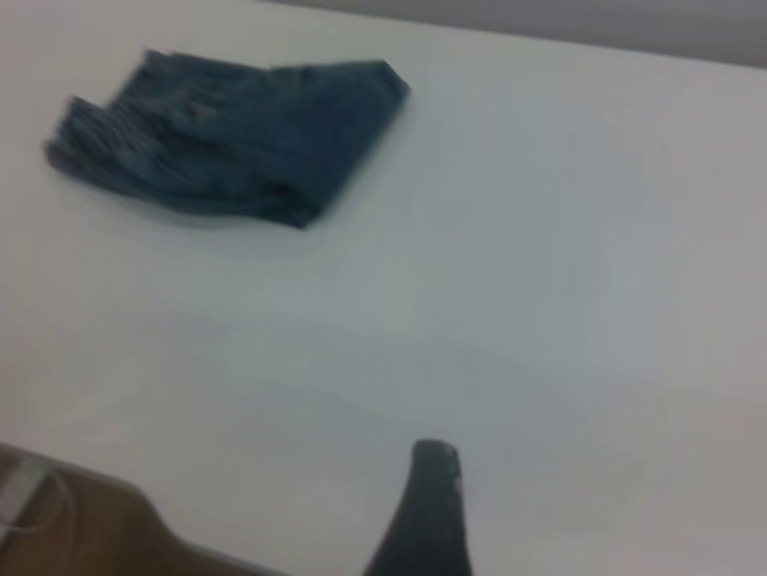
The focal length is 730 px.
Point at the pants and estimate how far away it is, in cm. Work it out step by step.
Pixel: (228, 138)
Edge pixels: (55, 132), (373, 146)
Span in the image = √((373 - 55)² + (146 - 132)²) = 318 px
Actual span ≈ 28.9 cm
Depth = focal length × actual span / span in the image = 730 × 28.9 / 318 = 66.3 cm
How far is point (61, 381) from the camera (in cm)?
53.8
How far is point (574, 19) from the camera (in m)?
0.796
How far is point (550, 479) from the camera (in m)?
0.465
